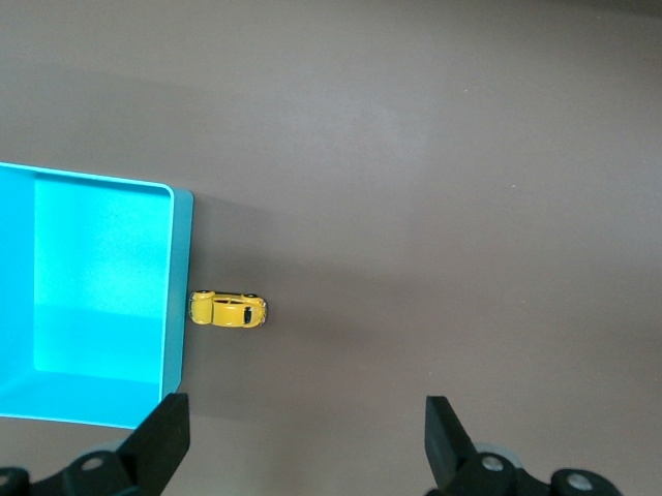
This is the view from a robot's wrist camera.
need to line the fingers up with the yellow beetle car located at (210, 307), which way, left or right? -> left
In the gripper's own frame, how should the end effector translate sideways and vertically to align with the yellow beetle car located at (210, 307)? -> 16.6 centimetres left; 5.1 centimetres down
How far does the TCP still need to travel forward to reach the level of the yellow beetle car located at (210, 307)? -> 40.0 centimetres
